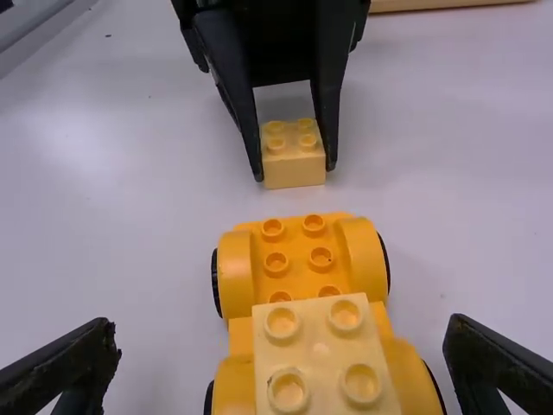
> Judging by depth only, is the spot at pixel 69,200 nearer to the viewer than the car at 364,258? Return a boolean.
false
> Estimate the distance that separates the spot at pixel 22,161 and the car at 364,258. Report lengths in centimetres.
It's about 22.7 cm.
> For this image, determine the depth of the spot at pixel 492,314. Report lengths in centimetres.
About 12.5 cm from the camera.
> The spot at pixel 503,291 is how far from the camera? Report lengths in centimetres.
It's roughly 13.1 cm from the lens.
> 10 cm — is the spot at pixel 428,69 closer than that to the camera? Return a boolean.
false
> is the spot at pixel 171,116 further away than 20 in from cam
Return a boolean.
false
